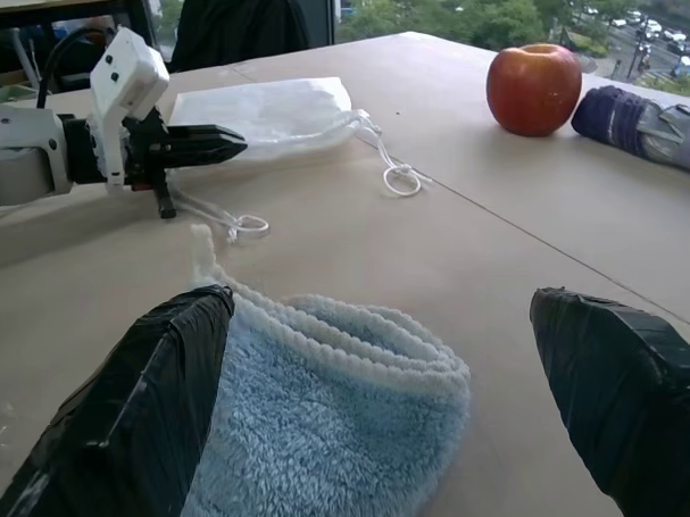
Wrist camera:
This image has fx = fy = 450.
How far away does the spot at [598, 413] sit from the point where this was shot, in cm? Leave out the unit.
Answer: 7.5
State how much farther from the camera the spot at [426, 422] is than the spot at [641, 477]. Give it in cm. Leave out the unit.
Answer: 9.6
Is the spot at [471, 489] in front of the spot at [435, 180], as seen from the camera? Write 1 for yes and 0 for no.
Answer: 1
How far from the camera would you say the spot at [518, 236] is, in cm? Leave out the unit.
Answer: 29.9
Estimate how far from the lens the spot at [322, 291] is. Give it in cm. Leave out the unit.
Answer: 26.8
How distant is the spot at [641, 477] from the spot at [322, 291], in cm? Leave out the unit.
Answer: 21.1
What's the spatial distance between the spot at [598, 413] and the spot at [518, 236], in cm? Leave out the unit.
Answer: 23.9
